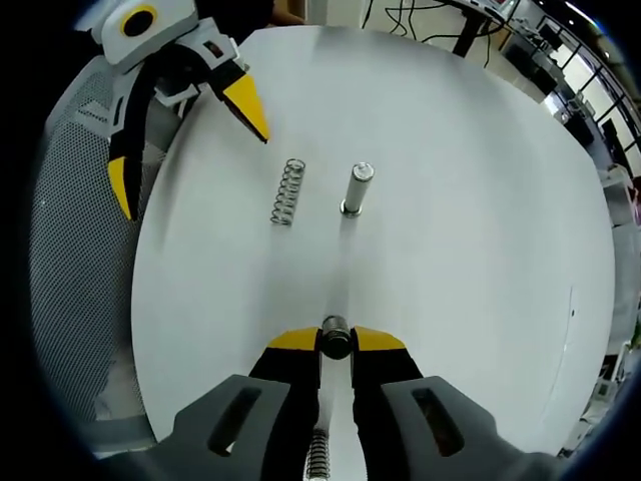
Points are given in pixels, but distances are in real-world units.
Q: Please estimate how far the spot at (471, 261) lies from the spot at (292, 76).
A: 27.5 cm
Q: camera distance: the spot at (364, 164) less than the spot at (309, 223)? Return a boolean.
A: true
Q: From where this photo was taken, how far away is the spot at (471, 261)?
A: 15.2 cm
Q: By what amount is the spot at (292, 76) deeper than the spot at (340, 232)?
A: 4.5 cm
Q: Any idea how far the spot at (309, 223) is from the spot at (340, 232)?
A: 2.3 cm
